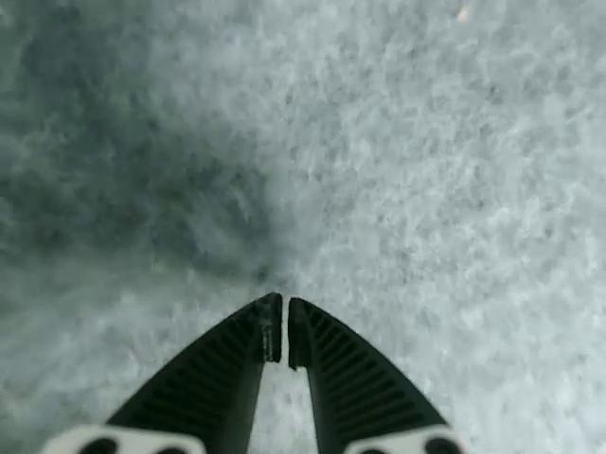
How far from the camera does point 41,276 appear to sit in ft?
0.45

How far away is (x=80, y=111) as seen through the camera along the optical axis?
120 mm

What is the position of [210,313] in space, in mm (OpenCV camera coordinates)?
(-33, 28, 137)

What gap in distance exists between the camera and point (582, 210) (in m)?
0.12

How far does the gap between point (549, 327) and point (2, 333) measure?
0.18 metres

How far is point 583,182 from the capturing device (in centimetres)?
11.8

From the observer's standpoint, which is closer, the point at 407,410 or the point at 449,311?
the point at 407,410

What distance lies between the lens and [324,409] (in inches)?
3.40

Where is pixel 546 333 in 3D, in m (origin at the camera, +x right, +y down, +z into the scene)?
(0.072, 0.033, 0.133)

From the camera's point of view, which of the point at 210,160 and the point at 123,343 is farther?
the point at 123,343

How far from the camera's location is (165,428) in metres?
0.08

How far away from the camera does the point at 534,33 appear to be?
0.11 metres

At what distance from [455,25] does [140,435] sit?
113 millimetres

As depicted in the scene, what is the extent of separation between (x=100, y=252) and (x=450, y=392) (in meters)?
0.12

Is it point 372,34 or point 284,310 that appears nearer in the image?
point 372,34

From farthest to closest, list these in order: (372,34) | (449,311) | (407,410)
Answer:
(449,311), (372,34), (407,410)

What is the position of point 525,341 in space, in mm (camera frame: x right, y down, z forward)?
(66, 36, 134)

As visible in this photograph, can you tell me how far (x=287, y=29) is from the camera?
0.363 feet

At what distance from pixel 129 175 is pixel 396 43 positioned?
0.272 feet

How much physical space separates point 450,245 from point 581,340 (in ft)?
0.17

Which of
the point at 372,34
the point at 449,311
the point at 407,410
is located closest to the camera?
the point at 407,410

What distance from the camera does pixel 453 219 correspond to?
12.4 cm
